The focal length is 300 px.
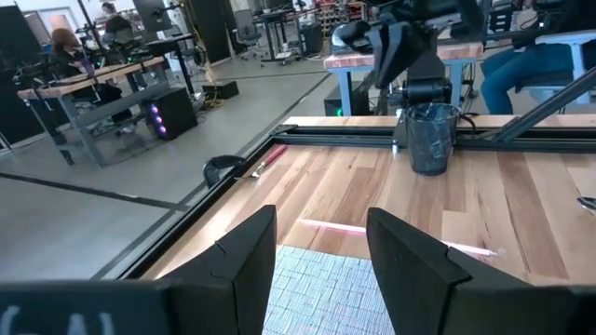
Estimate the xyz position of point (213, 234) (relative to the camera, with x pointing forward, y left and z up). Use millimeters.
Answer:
(557, 159, -118)

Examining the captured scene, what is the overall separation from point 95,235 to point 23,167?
2.69 metres

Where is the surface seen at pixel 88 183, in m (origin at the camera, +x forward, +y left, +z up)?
(3.151, 2.226, -0.145)

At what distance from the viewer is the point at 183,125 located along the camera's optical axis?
398.3 cm

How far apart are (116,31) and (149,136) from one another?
1399 mm

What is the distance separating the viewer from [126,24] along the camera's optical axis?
4.00 m

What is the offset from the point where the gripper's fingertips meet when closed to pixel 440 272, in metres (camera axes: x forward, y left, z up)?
(-0.047, -0.019, -0.002)

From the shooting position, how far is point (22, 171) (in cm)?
381.5

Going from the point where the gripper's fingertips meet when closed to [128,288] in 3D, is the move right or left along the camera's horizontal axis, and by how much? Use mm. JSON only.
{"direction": "left", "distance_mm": 30}

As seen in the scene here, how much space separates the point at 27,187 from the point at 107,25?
215.0 centimetres

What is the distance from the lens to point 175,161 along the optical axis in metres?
3.26

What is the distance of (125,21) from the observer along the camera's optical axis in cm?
401.1

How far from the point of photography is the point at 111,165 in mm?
3484

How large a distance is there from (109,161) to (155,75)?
1353 mm

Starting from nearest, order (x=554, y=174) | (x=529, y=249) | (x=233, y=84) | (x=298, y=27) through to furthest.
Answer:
(x=529, y=249) < (x=554, y=174) < (x=233, y=84) < (x=298, y=27)

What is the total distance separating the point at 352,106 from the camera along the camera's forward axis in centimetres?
204.6

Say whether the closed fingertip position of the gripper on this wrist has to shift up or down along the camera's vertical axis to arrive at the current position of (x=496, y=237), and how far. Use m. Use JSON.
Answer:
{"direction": "down", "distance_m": 0.081}

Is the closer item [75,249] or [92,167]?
[75,249]

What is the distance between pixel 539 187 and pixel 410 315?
0.59m

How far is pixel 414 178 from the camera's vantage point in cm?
60.9

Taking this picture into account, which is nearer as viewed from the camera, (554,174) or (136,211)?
(554,174)

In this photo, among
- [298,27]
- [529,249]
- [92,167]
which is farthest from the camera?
[298,27]

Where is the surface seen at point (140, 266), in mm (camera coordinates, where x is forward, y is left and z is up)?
(492, 263, -159)

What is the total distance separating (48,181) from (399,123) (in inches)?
160.40

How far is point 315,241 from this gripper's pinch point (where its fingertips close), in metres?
0.40

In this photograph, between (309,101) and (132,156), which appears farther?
(309,101)

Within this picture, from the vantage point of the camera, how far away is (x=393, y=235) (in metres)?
0.08
